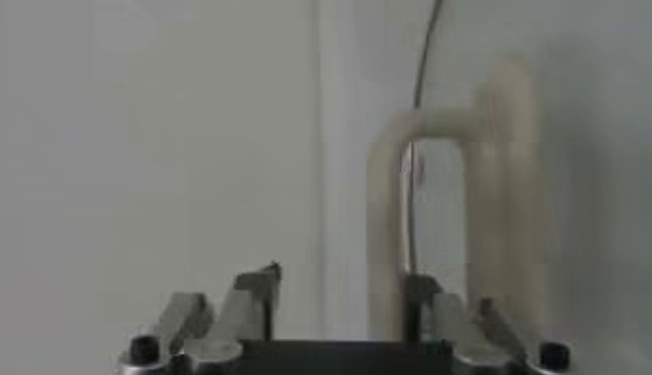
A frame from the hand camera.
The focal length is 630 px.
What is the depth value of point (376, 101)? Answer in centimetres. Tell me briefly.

Relative to the camera, point (376, 101) sits at a depth of 42.1 cm.

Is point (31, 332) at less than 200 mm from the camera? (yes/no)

No.

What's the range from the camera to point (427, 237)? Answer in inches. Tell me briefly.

Point (427, 237) sits 13.4 in from the camera.

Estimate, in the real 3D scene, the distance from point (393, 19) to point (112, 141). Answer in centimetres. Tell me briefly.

The straight-line distance between point (393, 19) and point (112, 141) is 30.7 cm.

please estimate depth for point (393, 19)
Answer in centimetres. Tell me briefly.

Point (393, 19) appears at a camera distance of 37.2 cm.

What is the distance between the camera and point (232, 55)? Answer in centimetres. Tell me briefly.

Relative to the camera, point (232, 55) sits at a depth of 56.9 cm.

